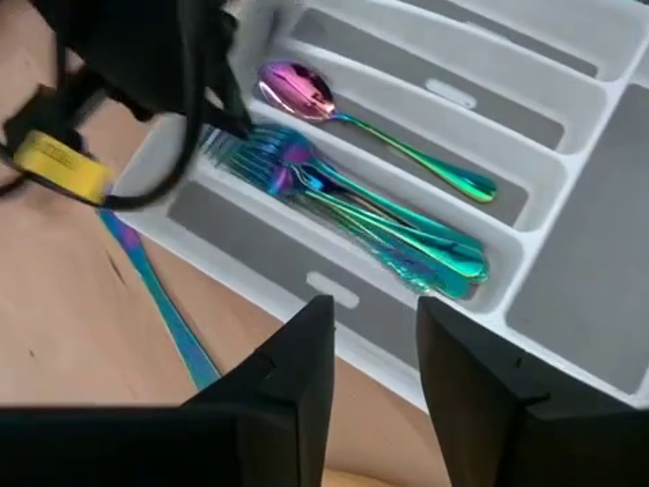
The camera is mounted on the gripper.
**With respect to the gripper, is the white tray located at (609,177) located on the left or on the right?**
Right.

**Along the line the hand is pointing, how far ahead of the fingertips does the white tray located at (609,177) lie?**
21.9 cm.

